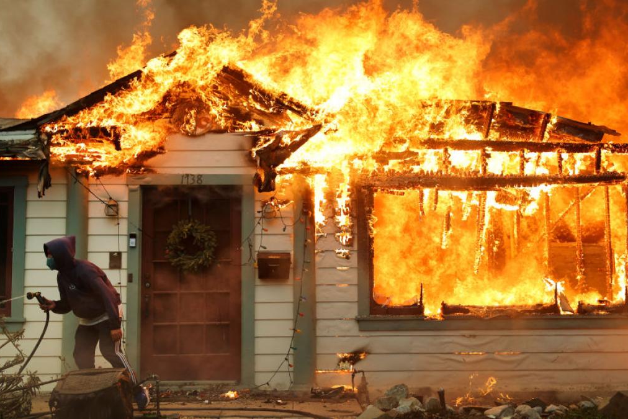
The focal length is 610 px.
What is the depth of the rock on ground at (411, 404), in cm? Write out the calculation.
Endpoints: (397, 407), (422, 406)
Real size ≈ 28.5 cm
Apparent size = √((422 - 397)² + (407 - 406)²) = 25 px
Depth = focal length × real size / apparent size = 610 × 28.5 / 25 = 695.4 cm
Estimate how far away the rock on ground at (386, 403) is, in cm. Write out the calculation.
Endpoints: (373, 402), (398, 405)
Real size ≈ 29.1 cm
Apparent size = √((398 - 373)² + (405 - 402)²) = 25 px
Depth = focal length × real size / apparent size = 610 × 29.1 / 25 = 710.0 cm
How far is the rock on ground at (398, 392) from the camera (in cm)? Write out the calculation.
Endpoints: (385, 395), (408, 388)
Real size ≈ 29.2 cm
Apparent size = √((408 - 385)² + (395 - 388)²) = 24 px
Depth = focal length × real size / apparent size = 610 × 29.2 / 24 = 742.2 cm
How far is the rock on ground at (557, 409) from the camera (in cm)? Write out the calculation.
Endpoints: (545, 408), (567, 409)
Real size ≈ 25.5 cm
Apparent size = √((567 - 545)² + (409 - 408)²) = 22 px
Depth = focal length × real size / apparent size = 610 × 25.5 / 22 = 707.0 cm
